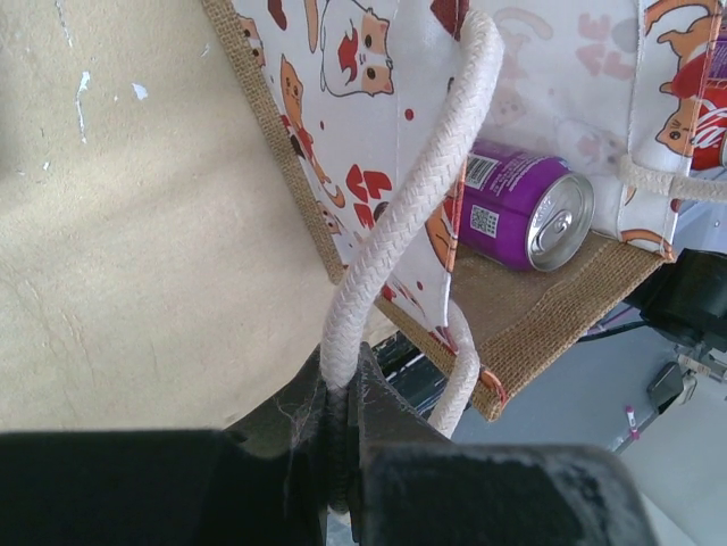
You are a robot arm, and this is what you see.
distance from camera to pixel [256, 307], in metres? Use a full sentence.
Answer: In this image, the depth of pixel [256, 307] is roughly 0.287 m.
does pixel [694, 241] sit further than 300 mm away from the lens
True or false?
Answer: true
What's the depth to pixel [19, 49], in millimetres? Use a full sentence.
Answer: Looking through the camera, pixel [19, 49] is about 177 mm away.
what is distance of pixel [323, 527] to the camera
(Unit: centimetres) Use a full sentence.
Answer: Pixel [323, 527] has a depth from the camera of 8.6 cm.
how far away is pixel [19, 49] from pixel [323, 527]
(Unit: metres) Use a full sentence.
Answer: In the real scene, pixel [323, 527] and pixel [19, 49] are separated by 0.213 m, point to point.
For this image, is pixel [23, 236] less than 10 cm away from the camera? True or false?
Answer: false
